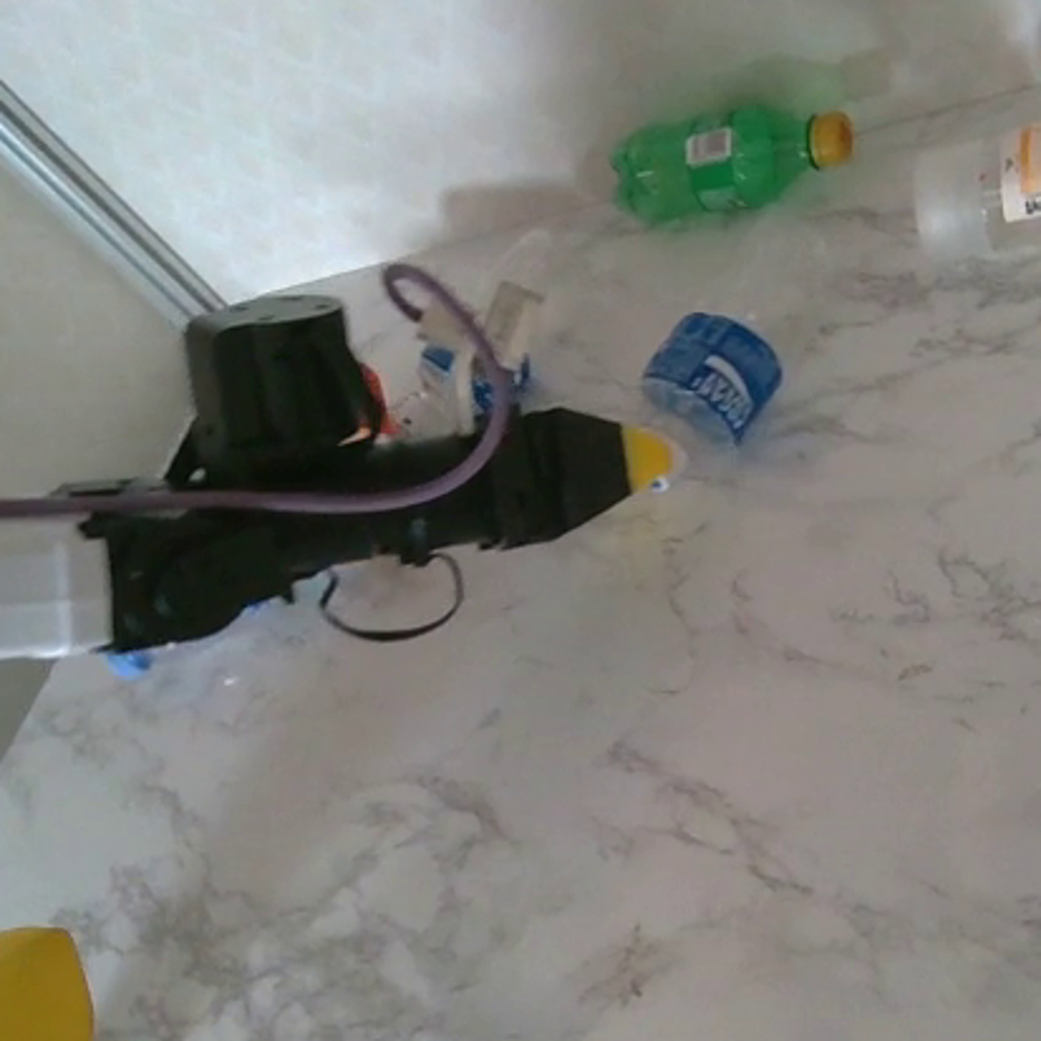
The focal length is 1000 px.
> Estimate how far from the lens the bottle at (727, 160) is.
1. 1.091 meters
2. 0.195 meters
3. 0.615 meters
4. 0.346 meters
3
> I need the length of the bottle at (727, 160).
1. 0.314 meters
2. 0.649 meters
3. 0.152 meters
3
